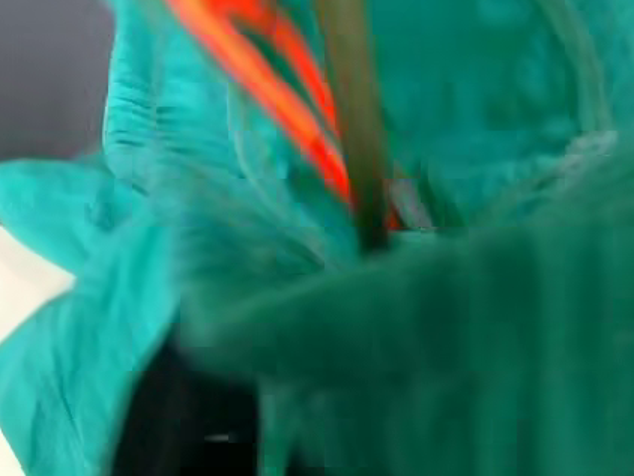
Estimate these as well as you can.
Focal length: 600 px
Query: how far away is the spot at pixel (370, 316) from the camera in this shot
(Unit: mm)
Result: It's about 81 millimetres away.
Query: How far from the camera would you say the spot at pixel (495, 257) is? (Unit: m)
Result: Roughly 0.089 metres.
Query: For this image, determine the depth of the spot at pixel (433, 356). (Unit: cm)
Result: I'd estimate 8.0 centimetres.
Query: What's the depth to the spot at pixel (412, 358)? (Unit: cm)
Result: It's about 8.0 centimetres away.
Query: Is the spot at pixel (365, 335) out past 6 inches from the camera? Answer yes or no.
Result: No
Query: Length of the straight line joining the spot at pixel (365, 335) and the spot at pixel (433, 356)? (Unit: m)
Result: approx 0.009 metres
